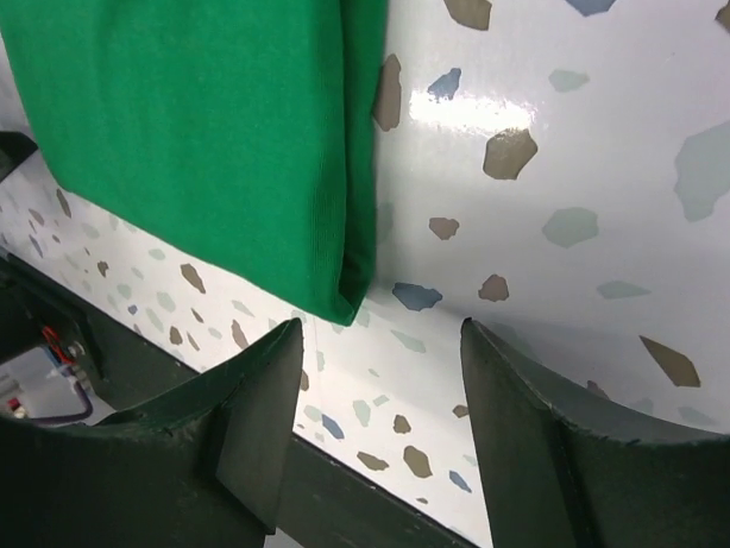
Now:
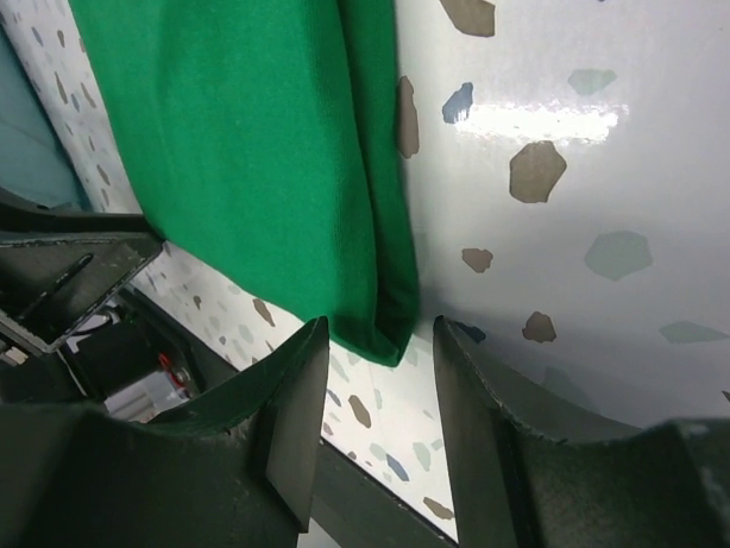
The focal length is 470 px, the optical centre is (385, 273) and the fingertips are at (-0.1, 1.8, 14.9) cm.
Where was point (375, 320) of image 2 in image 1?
[338, 284]
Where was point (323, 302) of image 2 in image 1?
[287, 265]
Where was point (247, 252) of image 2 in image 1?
[196, 212]
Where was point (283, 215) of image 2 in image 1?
[246, 177]
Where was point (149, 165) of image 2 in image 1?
[59, 109]
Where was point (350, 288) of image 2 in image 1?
[320, 252]
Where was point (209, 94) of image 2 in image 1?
[168, 45]
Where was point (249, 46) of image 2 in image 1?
[226, 3]
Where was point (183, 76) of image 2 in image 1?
[136, 21]
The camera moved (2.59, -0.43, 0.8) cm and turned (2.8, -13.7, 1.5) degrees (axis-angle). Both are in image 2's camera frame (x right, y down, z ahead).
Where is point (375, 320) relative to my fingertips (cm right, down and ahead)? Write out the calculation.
In image 1: (338, 284)
Lens distortion: small
Without the rotation = (338, 284) rotated by (-2.8, 13.7, -1.5) degrees = (452, 307)
Parallax in x = 452 - 375 = 77 px
Pixels from centre = 452 - 385 = 67 px
Depth = (focal length * move right - pixels from centre * move ahead) / parallax = (470 * 2.59 - 67 * 0.8) / 77 = (1217.3 - 53.6) / 77 = 1163.7 / 77 = 15.1 cm
Right of the camera = (x - centre x) * depth / focal length = (375 - 385) * 15.1 / 470 = -0.3 cm
Down from the camera = (y - centre y) * depth / focal length = (320 - 273) * 15.1 / 470 = 1.5 cm
From the fingertips = (right, down, depth) - fingertips = (-0.3, 1.5, 15.1) - (-0.1, 1.8, 14.9) = (-0.2, -0.3, 0.2) cm
Is that point where the fingertips would close? yes
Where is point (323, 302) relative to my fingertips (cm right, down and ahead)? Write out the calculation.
In image 1: (287, 265)
Lens distortion: small
Without the rotation = (287, 265) rotated by (-2.8, 13.7, -1.5) degrees = (401, 289)
Parallax in x = 401 - 323 = 78 px
Pixels from centre = 401 - 385 = 16 px
Depth = (focal length * move right - pixels from centre * move ahead) / parallax = (470 * 2.59 - 16 * 0.8) / 78 = (1217.3 - 12.8) / 78 = 1204.5 / 78 = 15.4 cm
Right of the camera = (x - centre x) * depth / focal length = (323 - 385) * 15.4 / 470 = -2.0 cm
Down from the camera = (y - centre y) * depth / focal length = (302 - 273) * 15.4 / 470 = 1.0 cm
From the fingertips = (right, down, depth) - fingertips = (-2.0, 1.0, 15.4) - (-0.1, 1.8, 14.9) = (-1.9, -0.8, 0.5) cm
Is that point where the fingertips would close? maybe
